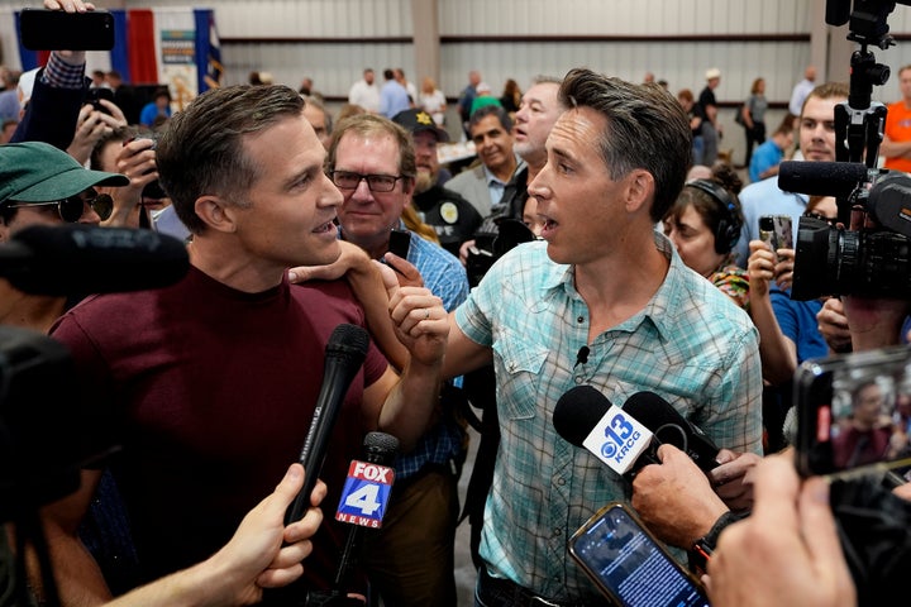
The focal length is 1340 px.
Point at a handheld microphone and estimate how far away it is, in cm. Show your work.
Position in the image: (328, 407)
Endpoints: (292, 521), (353, 326)
Apparent span = √((353 - 292)² + (521 - 326)²) = 204 px
True span ≈ 25.5 cm
Distance = focal length · true span / apparent span = 1340 · 25.5 / 204 = 167.5 cm
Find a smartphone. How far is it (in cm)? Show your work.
Position in the image: (66, 30)
Endpoints: (19, 28), (113, 32)
Apparent span = √((113 - 19)² + (32 - 28)²) = 94 px
True span ≈ 16.8 cm
Distance = focal length · true span / apparent span = 1340 · 16.8 / 94 = 239.5 cm
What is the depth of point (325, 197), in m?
1.82
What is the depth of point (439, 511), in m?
2.21
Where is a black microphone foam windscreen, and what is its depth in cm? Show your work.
Position in the image: (821, 177)
Endpoints: (778, 177), (867, 177)
Apparent span = 867 - 778 = 89 px
True span ≈ 12.1 cm
Distance = focal length · true span / apparent span = 1340 · 12.1 / 89 = 182.2 cm
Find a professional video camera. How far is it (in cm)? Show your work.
Position in the image: (494, 244)
Endpoints: (467, 272), (518, 220)
Apparent span = √((518 - 467)² + (272 - 220)²) = 73 px
True span ≈ 13.3 cm
Distance = focal length · true span / apparent span = 1340 · 13.3 / 73 = 244.1 cm
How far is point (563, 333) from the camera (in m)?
1.85
